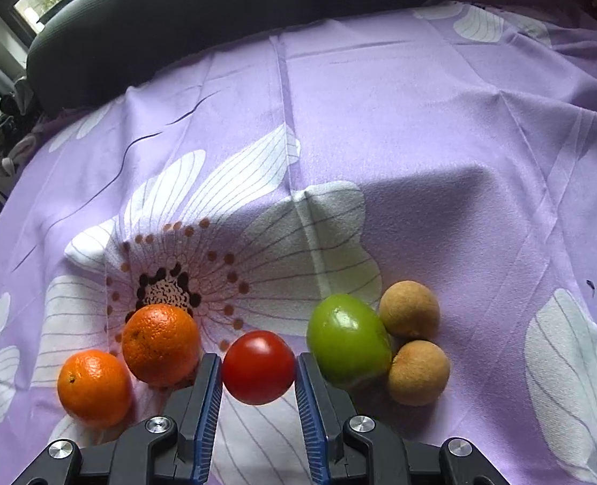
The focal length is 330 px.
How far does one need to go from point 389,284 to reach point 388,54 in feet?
0.750

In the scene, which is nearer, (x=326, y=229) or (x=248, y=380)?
(x=248, y=380)

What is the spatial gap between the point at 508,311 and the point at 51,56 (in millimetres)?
698

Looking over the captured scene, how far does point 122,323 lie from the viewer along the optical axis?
0.570 ft

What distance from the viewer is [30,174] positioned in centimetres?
38.0

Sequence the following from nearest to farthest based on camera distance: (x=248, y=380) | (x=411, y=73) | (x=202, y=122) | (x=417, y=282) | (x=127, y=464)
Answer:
(x=127, y=464) → (x=248, y=380) → (x=417, y=282) → (x=411, y=73) → (x=202, y=122)

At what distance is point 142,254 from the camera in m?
0.177

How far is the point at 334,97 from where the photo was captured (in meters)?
0.241

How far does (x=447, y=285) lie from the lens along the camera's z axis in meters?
0.135

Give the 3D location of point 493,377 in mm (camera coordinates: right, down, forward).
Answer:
(79, 50, 107)

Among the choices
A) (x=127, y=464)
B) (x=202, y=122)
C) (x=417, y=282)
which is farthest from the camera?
(x=202, y=122)

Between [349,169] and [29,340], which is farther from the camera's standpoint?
[29,340]

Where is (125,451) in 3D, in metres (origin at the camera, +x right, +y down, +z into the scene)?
(-0.039, 0.048, 0.058)

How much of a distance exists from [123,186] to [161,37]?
30.6 centimetres

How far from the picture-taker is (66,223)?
10.00 inches

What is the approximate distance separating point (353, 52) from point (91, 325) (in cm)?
31.9

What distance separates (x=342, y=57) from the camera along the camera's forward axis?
27.9 centimetres

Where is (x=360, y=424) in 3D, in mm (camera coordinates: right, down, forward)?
(17, 47, 76)

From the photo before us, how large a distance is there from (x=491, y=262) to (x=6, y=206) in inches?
23.35

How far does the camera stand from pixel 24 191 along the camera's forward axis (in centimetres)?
35.9

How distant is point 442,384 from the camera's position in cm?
10.9

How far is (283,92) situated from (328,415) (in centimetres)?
24.1

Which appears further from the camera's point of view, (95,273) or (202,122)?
(202,122)
